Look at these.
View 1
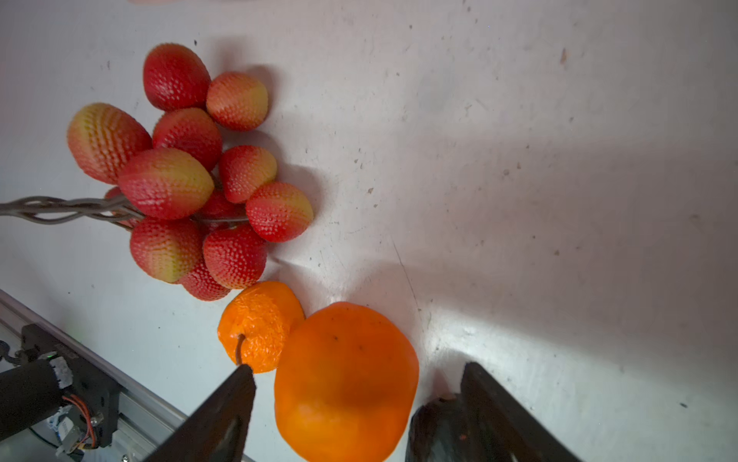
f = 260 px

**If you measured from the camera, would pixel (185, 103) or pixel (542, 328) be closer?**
pixel (542, 328)

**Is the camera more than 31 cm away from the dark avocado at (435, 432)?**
no

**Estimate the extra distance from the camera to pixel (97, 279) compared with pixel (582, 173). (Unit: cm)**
16.4

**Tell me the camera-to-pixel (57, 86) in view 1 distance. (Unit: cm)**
29.4

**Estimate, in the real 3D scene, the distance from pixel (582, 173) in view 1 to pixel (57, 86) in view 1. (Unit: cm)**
49.5

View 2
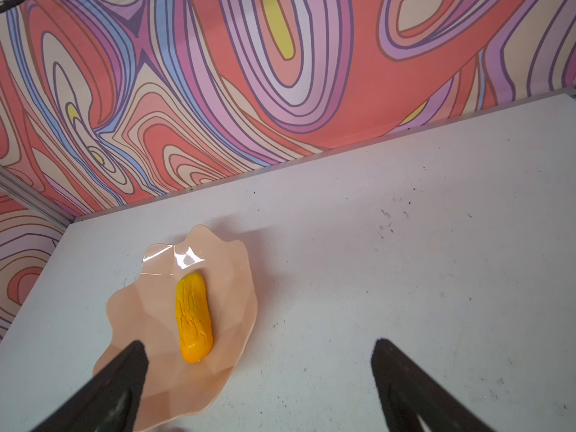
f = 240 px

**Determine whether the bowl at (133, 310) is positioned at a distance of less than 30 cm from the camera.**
no

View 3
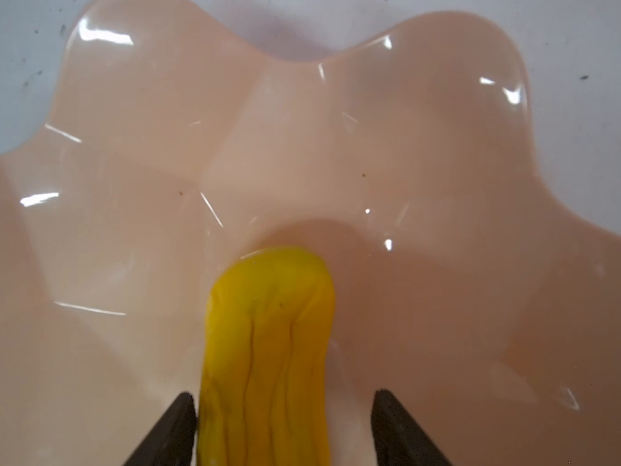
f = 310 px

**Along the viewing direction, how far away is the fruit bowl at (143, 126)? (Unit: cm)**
9.6

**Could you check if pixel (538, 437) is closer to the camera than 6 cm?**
no

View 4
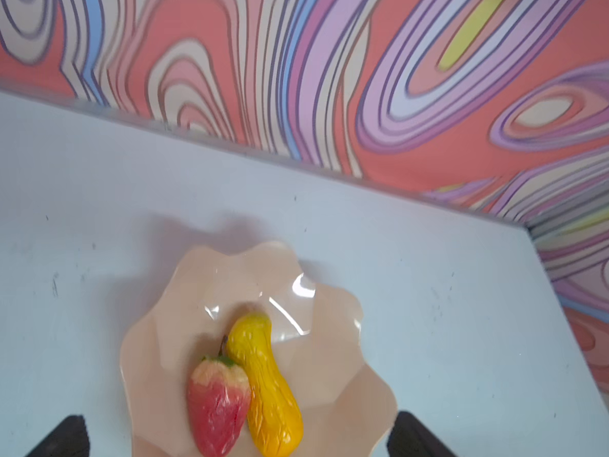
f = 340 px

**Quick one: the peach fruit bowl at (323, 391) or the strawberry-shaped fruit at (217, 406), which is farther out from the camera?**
peach fruit bowl

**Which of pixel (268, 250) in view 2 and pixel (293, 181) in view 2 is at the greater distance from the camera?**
pixel (293, 181) in view 2

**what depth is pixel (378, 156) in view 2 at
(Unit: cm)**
46.8

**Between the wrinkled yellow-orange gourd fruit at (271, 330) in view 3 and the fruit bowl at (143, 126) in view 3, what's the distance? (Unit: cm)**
7.4

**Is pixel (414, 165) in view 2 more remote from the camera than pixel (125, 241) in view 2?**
no

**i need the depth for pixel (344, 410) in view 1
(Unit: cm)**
10.7

